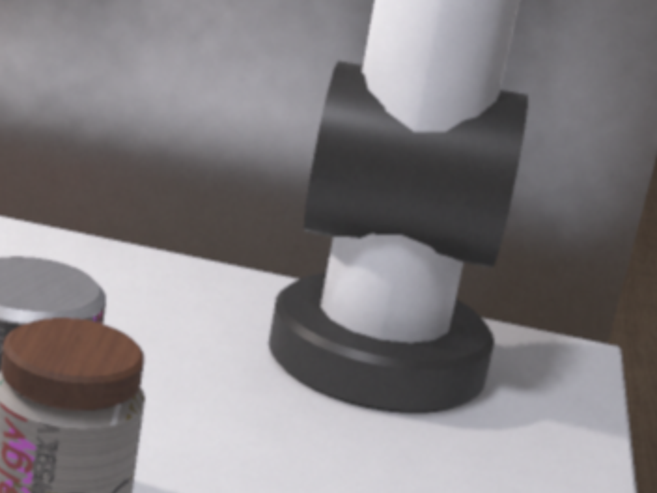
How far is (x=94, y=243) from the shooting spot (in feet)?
3.51

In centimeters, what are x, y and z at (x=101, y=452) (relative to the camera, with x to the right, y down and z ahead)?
(-8.7, 8.0, 58.0)

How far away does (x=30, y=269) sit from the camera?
0.73 meters

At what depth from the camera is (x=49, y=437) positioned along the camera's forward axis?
57.1 centimetres

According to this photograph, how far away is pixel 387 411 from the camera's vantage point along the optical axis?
2.959 feet

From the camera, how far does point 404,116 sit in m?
0.87

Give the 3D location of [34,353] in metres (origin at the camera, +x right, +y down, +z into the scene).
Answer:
(-0.114, 0.042, 0.578)

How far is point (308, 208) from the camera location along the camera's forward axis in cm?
88.3

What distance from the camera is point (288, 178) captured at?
3.968 ft

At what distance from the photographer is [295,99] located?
1.19 metres

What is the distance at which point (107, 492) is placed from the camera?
0.59 meters
